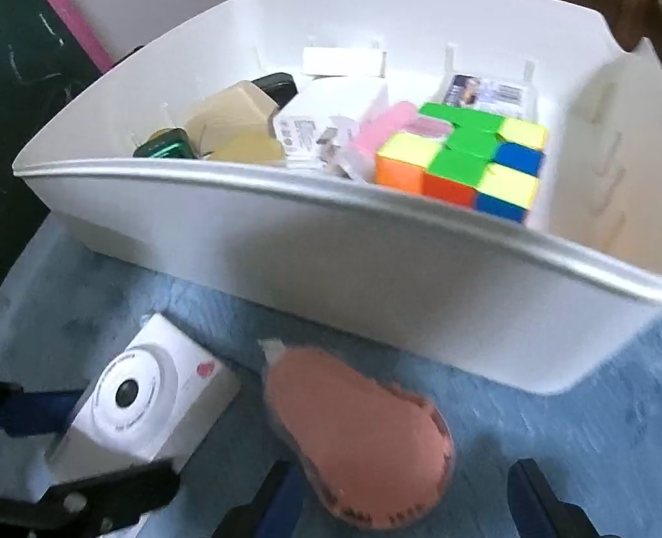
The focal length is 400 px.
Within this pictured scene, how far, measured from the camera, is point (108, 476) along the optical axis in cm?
10.8

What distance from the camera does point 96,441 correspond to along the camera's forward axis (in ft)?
0.43

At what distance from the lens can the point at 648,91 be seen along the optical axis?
128 mm

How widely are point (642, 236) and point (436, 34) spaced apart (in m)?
0.23

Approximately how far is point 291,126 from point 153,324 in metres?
0.13

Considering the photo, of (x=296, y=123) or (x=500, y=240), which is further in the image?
(x=296, y=123)

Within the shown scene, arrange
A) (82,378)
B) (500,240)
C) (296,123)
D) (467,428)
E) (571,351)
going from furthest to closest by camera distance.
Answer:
(296,123), (82,378), (467,428), (571,351), (500,240)

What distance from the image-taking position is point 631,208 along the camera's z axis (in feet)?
0.40

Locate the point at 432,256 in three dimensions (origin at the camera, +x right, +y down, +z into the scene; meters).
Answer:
(0.023, -0.003, 0.089)

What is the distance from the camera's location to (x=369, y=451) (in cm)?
11.3

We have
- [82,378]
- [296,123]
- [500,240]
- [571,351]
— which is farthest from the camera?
[296,123]

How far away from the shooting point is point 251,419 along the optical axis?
5.58 inches

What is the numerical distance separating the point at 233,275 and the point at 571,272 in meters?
0.12

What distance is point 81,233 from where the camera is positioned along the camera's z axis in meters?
0.21

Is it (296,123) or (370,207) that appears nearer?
(370,207)

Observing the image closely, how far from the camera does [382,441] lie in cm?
11.4

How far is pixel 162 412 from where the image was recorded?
13.1cm

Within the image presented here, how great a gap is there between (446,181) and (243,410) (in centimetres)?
10.9

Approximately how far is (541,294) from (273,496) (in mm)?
81

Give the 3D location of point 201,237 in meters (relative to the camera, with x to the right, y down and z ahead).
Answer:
(-0.047, -0.013, 0.141)

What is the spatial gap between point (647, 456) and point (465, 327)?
0.297 ft

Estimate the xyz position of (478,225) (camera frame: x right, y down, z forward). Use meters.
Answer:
(0.028, -0.009, 0.074)
